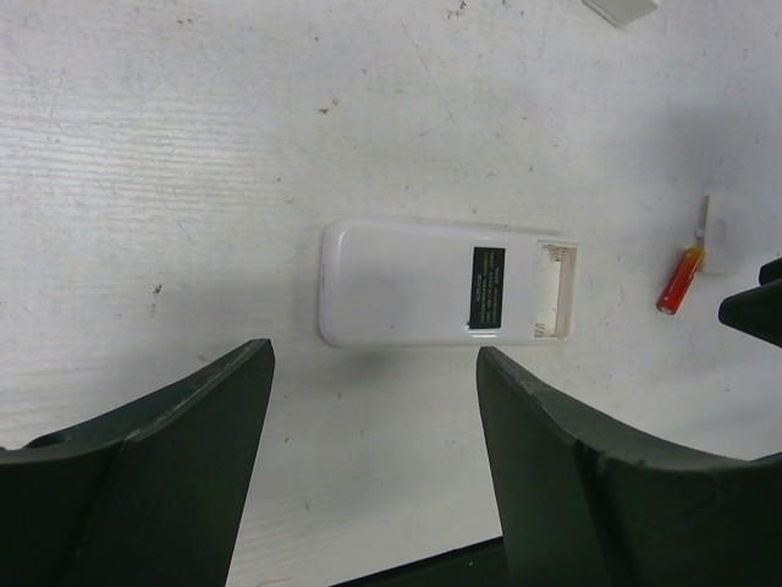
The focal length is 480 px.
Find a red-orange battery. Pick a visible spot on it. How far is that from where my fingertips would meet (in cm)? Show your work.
Where the fingertips would meet: pixel (372, 354), depth ≈ 14.9 cm
Red-orange battery: pixel (675, 292), depth ≈ 28.3 cm
Forward = object depth - fingertip depth = 28.3 - 14.9 = 13.4 cm
Right of the fingertips ≈ 17.5 cm
Down from the fingertips ≈ -2.1 cm
Straight-line distance = √(forward² + right² + down²) = √(13.4² + 17.5² + (-2.1)²) = 22.1 cm
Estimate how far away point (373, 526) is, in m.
0.227
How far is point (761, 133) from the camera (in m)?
0.309
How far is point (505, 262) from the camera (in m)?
0.220
